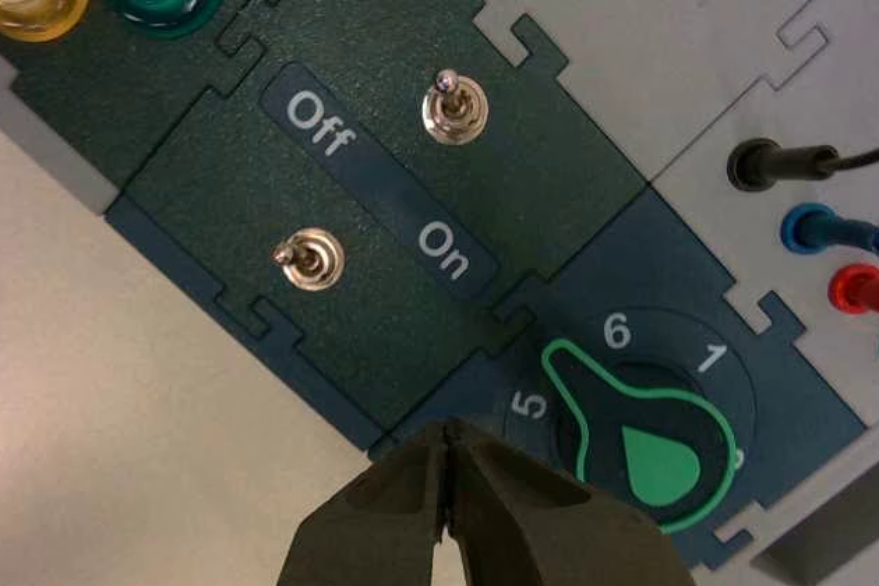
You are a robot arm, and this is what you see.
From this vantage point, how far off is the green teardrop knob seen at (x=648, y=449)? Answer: 15 centimeters
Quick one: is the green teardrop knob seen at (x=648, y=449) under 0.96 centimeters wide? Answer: Nope
